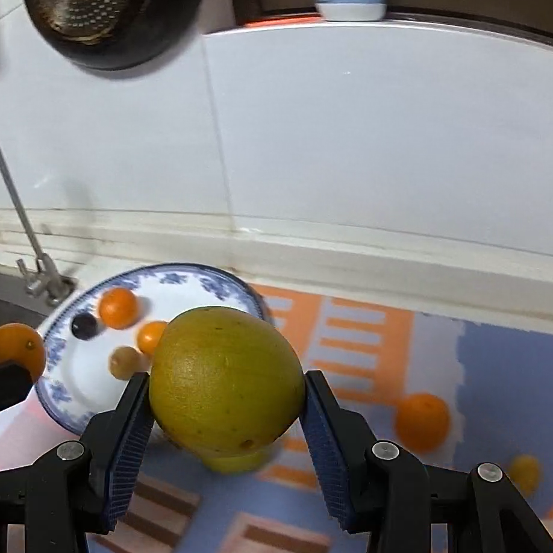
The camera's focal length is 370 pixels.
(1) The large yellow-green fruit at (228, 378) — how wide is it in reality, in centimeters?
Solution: 4.6 centimeters
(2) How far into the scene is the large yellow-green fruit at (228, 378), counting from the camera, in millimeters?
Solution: 95 millimeters
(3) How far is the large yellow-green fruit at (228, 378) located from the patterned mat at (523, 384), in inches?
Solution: 11.0 inches
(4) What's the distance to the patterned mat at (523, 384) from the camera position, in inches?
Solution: 8.8 inches
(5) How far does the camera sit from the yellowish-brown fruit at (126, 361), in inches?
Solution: 11.3 inches
